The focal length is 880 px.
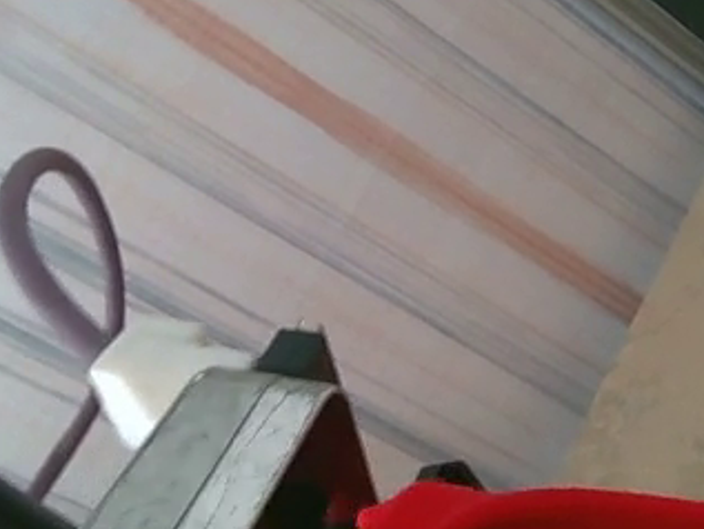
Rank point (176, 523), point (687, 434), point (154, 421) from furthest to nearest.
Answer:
point (687, 434) → point (154, 421) → point (176, 523)

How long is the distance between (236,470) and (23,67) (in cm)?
69.0

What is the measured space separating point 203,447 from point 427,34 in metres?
0.744

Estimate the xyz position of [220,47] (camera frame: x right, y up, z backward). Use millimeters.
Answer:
(-113, 189, -769)

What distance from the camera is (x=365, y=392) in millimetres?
820

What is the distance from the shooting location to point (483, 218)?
2.760 ft

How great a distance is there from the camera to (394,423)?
829 mm

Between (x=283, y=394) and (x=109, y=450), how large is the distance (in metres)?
0.659

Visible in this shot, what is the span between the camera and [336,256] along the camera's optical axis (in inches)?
31.70

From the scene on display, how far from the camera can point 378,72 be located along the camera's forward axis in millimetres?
806

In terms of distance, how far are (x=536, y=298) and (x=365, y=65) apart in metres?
0.282

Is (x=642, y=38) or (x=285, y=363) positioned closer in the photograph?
(x=285, y=363)

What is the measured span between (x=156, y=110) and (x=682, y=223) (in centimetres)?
50.0

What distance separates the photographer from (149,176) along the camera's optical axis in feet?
2.494

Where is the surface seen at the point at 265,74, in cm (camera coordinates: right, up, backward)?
(-7.6, 16.9, -78.0)

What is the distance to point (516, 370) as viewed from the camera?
85.8 cm

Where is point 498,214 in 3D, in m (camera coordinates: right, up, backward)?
(0.143, 0.049, -0.845)

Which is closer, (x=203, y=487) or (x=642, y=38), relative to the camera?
(x=203, y=487)

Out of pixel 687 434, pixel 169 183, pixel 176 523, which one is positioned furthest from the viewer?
pixel 169 183

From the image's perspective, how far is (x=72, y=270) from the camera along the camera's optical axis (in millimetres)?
749

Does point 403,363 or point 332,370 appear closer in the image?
point 332,370

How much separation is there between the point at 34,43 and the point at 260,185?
0.218 m

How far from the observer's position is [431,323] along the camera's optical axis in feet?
2.732
